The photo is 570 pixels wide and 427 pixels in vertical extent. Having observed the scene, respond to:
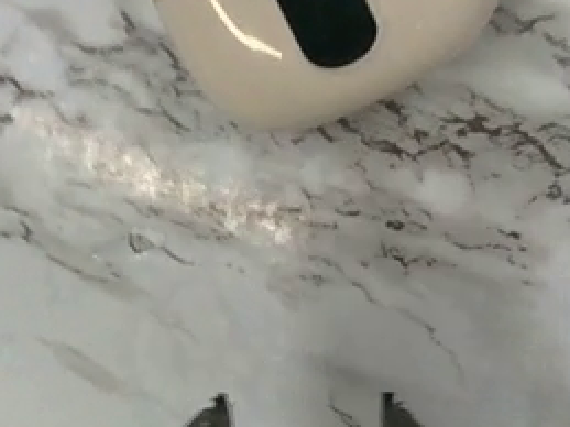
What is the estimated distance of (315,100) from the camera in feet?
0.450

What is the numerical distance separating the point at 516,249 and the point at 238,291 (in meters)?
0.055

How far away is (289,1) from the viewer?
5.24 inches

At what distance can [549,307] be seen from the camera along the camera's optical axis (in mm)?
159

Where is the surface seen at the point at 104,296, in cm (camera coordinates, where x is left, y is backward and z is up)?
(3.7, -18.0, -1.7)

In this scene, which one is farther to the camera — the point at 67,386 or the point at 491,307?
the point at 67,386

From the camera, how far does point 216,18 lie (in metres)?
0.138

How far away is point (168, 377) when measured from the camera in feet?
0.596

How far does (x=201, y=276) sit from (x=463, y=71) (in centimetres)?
6.4

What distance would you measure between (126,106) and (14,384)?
0.068 meters

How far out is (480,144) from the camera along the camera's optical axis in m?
0.155

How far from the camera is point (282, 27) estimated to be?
0.441ft

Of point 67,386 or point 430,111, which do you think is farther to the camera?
point 67,386

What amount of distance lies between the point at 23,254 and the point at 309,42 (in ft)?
0.270

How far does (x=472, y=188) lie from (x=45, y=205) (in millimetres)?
85

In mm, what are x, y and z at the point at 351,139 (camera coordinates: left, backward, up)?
(-12, -160, 13)

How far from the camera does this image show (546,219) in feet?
0.510

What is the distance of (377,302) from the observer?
0.547ft

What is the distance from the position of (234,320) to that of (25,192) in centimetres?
4.9

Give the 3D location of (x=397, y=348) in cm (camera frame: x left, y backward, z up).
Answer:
(-2.2, -16.8, -2.7)
